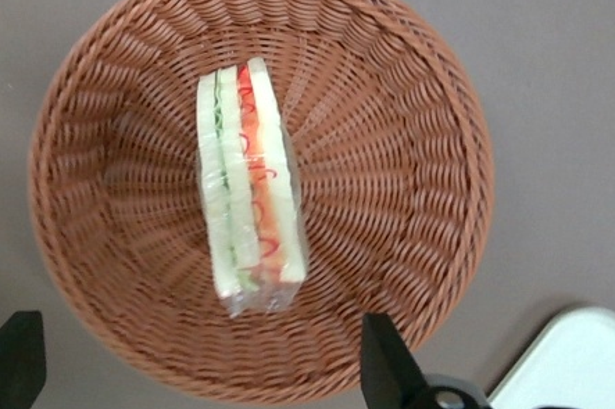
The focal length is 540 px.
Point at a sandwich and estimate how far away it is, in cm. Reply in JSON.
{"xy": [249, 190], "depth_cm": 29.0}
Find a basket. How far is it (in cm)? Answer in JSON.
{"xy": [382, 155], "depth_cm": 37.1}
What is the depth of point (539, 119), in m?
0.38
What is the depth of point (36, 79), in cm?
38.4
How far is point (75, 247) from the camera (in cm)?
36.1
